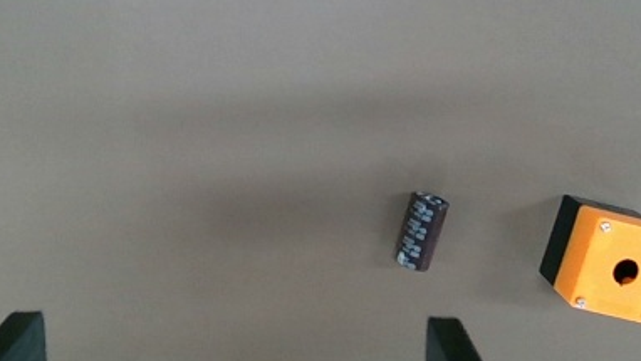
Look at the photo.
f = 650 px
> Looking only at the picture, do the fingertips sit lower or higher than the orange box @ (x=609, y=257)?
Lower
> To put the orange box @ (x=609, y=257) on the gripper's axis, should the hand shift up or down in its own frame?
down
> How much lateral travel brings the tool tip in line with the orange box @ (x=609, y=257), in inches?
right 10.7
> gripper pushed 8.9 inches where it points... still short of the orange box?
Yes
